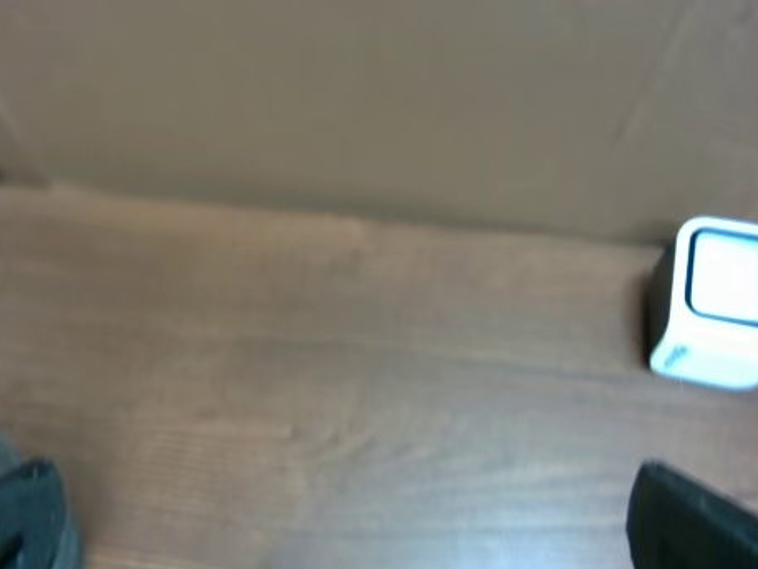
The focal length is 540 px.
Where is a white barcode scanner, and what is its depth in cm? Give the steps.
Position in the image: (720, 289)
Edge pixels: (711, 385), (726, 219)
Size in the image = sqrt((726 - 711)^2 + (385 - 219)^2) = 167 px
True size ≈ 14.6 cm
Depth = focal length * true size / size in the image = 540 * 14.6 / 167 = 47.2 cm
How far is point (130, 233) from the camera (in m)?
0.612
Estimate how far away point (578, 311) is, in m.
0.530
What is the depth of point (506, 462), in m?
0.448
